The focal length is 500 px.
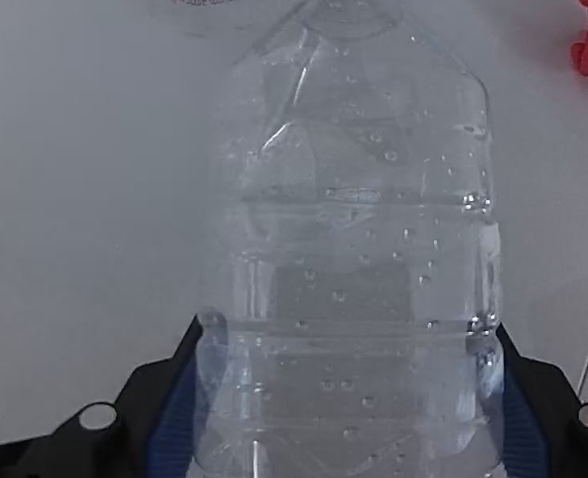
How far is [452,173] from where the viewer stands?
0.297 feet

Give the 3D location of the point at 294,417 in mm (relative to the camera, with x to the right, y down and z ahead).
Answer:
(0, 33, 87)

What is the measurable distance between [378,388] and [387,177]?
3.9 cm

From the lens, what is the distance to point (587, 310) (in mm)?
161

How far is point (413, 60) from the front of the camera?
94mm

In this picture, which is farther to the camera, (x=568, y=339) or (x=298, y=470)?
(x=568, y=339)

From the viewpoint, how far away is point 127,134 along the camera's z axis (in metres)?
0.163

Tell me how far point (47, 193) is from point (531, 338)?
0.572 ft

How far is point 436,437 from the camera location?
8.4cm

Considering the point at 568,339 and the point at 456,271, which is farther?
the point at 568,339

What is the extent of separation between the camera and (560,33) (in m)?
0.186

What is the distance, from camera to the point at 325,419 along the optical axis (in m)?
0.086

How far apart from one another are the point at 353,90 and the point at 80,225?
0.345ft

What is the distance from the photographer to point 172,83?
16.8 centimetres

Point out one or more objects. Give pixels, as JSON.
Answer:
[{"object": "clear plastic bottle", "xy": [353, 242]}]

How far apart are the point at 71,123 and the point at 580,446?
17.5 centimetres

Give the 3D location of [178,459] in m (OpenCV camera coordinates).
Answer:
(-0.022, 0.041, 0.085)

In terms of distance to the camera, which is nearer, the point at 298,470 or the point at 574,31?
the point at 298,470
